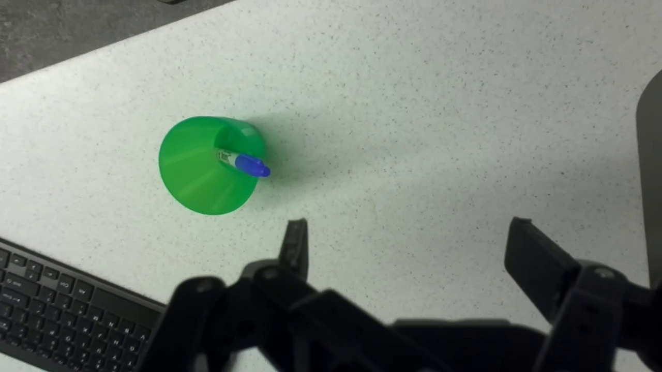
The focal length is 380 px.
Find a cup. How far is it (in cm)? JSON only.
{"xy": [199, 178], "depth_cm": 30.0}
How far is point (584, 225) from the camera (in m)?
0.363
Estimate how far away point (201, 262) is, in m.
0.417
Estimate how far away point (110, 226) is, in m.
0.413
